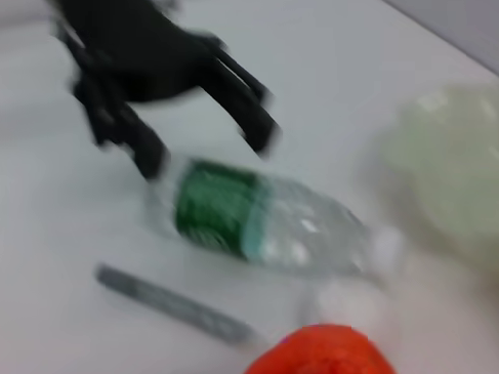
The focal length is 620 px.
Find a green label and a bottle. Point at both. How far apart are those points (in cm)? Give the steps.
Green label: at (217, 196), depth ≈ 42.6 cm
Bottle: at (245, 214), depth ≈ 41.6 cm
Difference across the image ≈ 2.1 cm
Depth difference = 42.6 − 41.6 = 1.0 cm
Straight-line distance = √(difference across the image² + depth difference²) = √(2.1² + 1.0²) = 2.3 cm
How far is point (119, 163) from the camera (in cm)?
55.8
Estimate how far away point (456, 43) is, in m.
0.688
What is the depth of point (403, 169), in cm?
44.4
